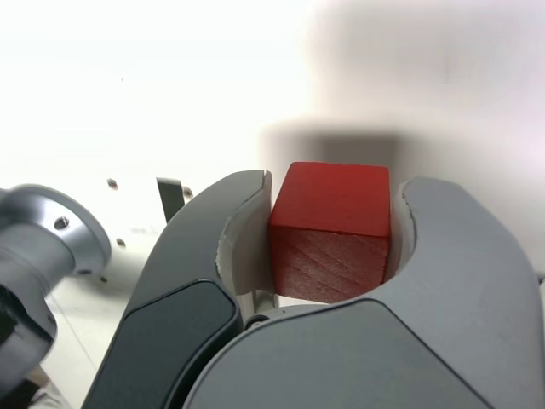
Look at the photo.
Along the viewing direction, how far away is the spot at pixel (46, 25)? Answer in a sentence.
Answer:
The spot at pixel (46, 25) is at a depth of 20.0 cm.
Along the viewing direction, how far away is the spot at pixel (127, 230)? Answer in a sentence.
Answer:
The photo places the spot at pixel (127, 230) at a depth of 29.3 cm.
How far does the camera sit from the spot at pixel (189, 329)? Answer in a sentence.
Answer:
The scene depth at the spot at pixel (189, 329) is 6.5 cm.
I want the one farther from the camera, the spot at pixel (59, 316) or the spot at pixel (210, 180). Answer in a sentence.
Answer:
Between the spot at pixel (59, 316) and the spot at pixel (210, 180), the object deeper in the scene is the spot at pixel (59, 316).
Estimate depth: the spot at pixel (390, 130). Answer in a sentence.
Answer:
From the viewpoint of this photo, the spot at pixel (390, 130) is 19.6 cm away.
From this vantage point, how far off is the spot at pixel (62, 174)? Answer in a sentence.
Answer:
Looking through the camera, the spot at pixel (62, 174) is about 26.9 cm away.
